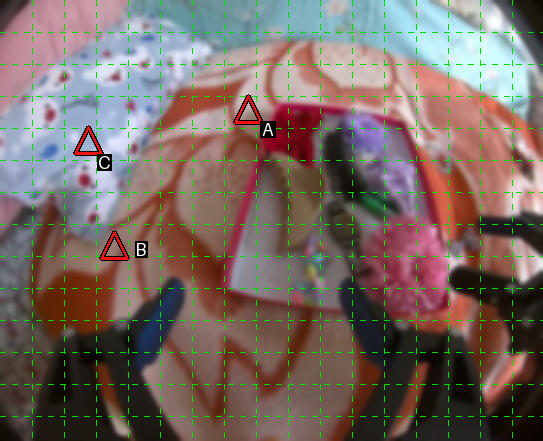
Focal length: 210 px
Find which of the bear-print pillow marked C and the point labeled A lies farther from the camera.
point labeled A
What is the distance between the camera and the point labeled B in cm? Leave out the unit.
22.2
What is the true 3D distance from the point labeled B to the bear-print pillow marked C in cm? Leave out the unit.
15.3
